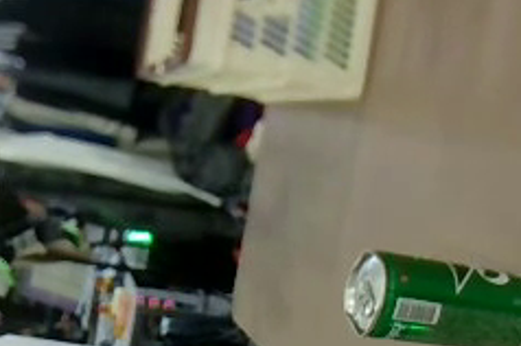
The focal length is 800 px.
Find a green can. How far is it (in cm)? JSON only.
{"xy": [399, 298], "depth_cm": 43.1}
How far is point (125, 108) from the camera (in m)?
2.08
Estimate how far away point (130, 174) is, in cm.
199.1
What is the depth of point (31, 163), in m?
1.95
